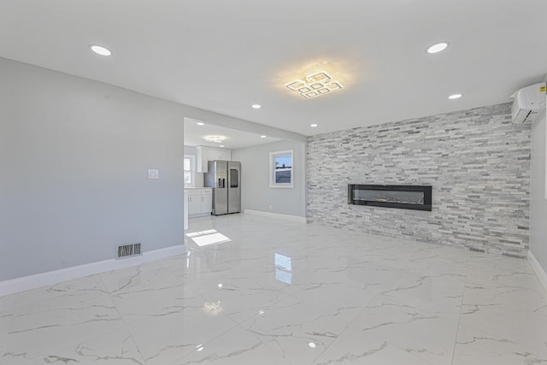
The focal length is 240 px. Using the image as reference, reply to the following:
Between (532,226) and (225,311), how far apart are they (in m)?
4.12

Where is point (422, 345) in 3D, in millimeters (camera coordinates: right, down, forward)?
(1011, 1107, 1598)

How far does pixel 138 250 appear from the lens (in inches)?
125

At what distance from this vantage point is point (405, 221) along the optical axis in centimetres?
456

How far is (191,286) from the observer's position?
8.20 feet

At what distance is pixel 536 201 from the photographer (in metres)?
2.99

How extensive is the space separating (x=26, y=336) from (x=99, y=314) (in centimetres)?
42

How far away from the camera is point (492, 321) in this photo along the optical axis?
73.7 inches

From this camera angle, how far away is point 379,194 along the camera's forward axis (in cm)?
494

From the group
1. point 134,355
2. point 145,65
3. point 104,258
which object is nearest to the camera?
point 134,355

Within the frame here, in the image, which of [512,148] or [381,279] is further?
[512,148]

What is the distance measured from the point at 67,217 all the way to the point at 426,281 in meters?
4.10

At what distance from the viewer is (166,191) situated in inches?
137

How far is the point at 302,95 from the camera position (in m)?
3.12

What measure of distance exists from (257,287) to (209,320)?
684 mm

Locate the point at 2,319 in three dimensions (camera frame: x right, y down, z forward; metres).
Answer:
(-2.18, 1.10, 1.90)

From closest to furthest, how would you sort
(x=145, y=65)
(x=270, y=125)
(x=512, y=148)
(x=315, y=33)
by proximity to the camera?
1. (x=315, y=33)
2. (x=145, y=65)
3. (x=512, y=148)
4. (x=270, y=125)

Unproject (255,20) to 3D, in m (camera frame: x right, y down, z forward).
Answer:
(-0.13, -1.20, 1.75)

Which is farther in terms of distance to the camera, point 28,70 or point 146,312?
point 28,70

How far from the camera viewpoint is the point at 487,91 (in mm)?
3105

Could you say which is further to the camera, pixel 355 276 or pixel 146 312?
pixel 355 276

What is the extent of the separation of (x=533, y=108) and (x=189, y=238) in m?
5.40

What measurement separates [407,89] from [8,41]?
4123mm
